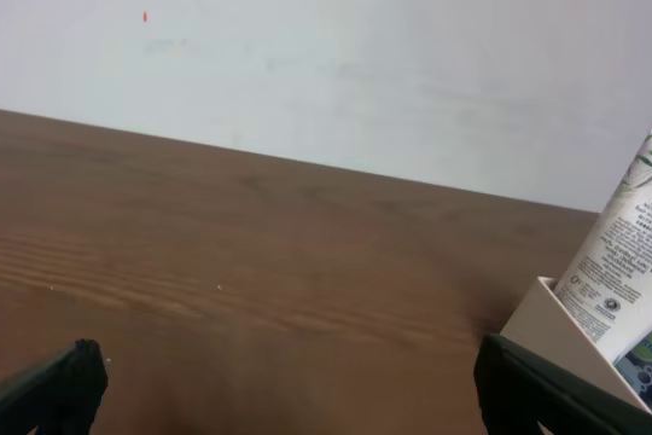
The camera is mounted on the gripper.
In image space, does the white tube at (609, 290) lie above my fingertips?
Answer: Yes.
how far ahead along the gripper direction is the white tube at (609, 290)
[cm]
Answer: 12.2 centimeters.
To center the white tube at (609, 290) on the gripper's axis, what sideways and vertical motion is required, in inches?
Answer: 7.9 inches to the right and 2.8 inches down.
